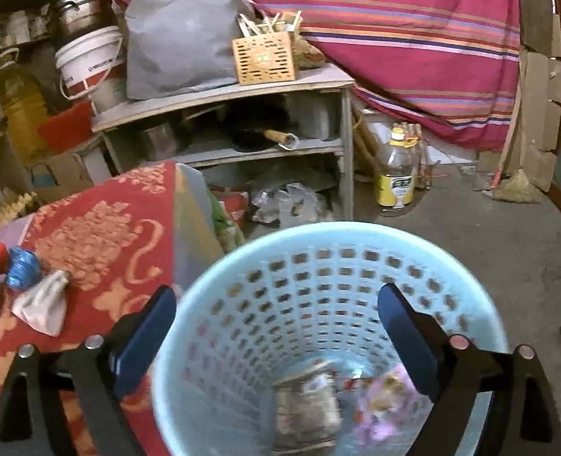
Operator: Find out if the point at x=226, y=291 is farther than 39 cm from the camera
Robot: No.
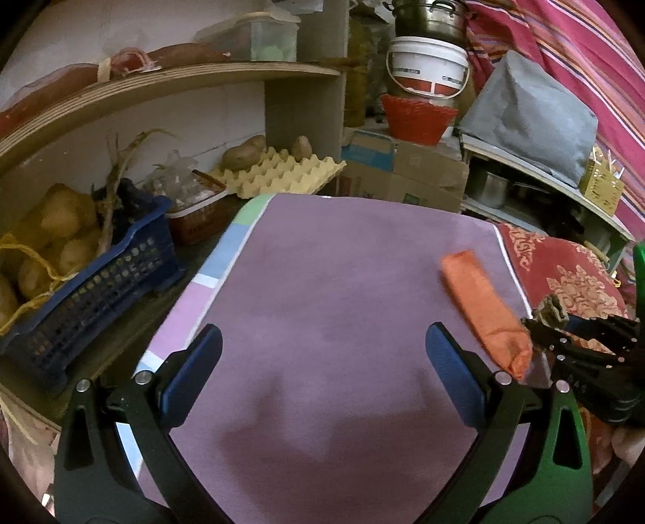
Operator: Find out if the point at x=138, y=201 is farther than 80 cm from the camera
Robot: No.
